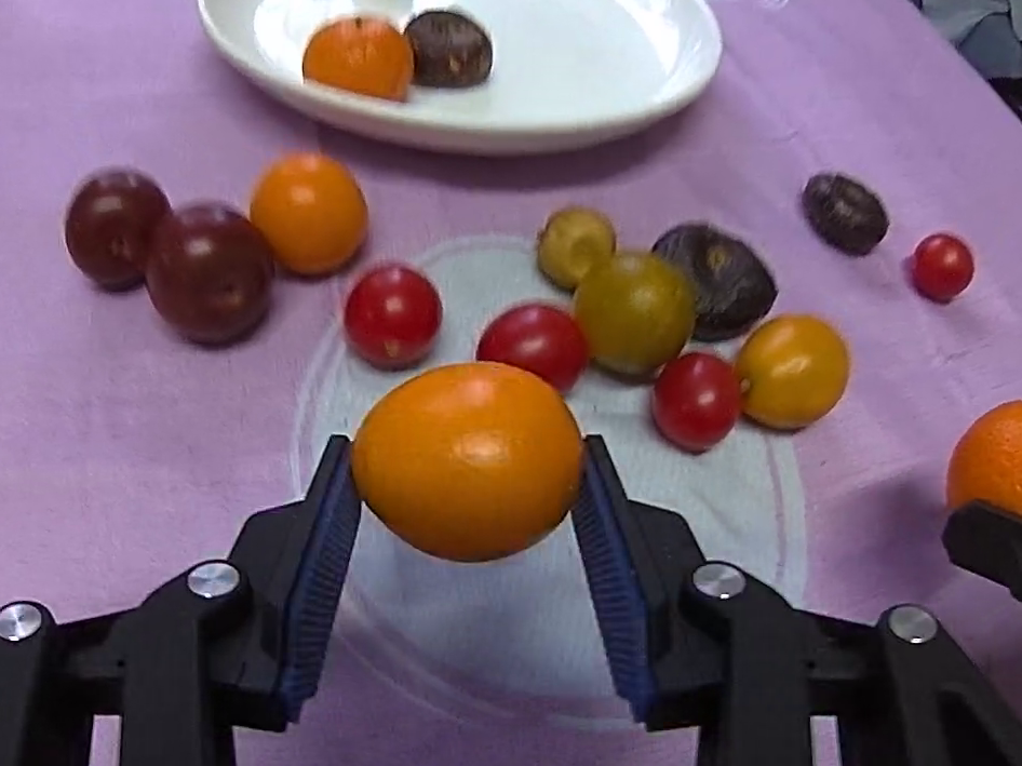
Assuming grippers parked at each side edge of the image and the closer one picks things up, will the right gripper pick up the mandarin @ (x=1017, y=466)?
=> yes
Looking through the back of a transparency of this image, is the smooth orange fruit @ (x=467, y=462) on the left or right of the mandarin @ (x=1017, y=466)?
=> right
